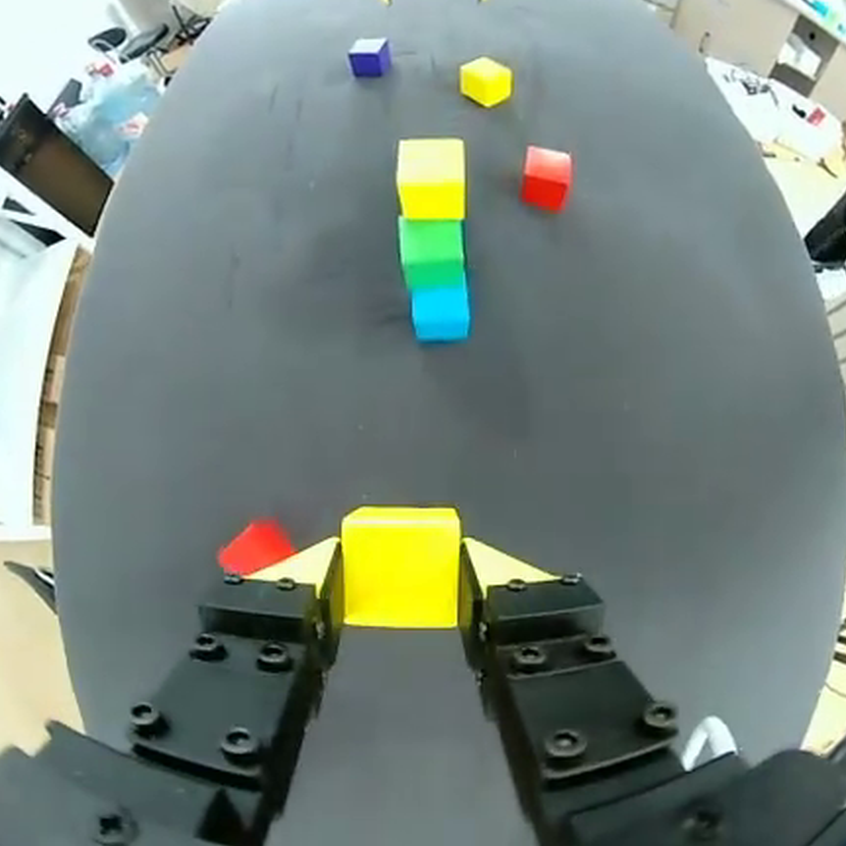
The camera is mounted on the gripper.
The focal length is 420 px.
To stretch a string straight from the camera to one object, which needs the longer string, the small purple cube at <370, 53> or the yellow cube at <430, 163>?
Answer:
The small purple cube
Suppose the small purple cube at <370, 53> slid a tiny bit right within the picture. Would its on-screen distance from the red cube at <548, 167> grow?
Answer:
No
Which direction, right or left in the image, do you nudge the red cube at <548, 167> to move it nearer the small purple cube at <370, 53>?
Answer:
Left
